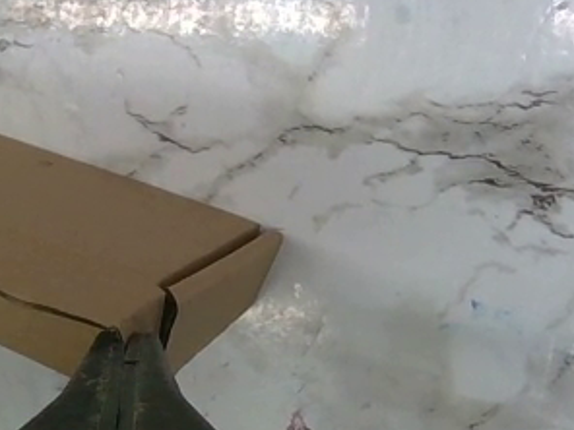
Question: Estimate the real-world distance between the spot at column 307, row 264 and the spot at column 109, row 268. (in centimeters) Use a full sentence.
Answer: The distance from the spot at column 307, row 264 to the spot at column 109, row 268 is 7.9 centimeters.

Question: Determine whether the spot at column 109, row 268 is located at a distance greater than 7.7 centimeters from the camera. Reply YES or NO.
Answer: YES

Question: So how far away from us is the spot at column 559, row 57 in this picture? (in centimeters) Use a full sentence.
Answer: Seen from the camera, the spot at column 559, row 57 lies at a depth of 20.7 centimeters.

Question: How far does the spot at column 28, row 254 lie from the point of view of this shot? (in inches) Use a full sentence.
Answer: The spot at column 28, row 254 is at a depth of 6.4 inches.

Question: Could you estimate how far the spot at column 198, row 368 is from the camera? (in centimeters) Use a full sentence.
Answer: Seen from the camera, the spot at column 198, row 368 lies at a depth of 24.1 centimeters.

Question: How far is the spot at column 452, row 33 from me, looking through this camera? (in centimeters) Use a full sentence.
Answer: Relative to the camera, the spot at column 452, row 33 sits at a depth of 21.2 centimeters.

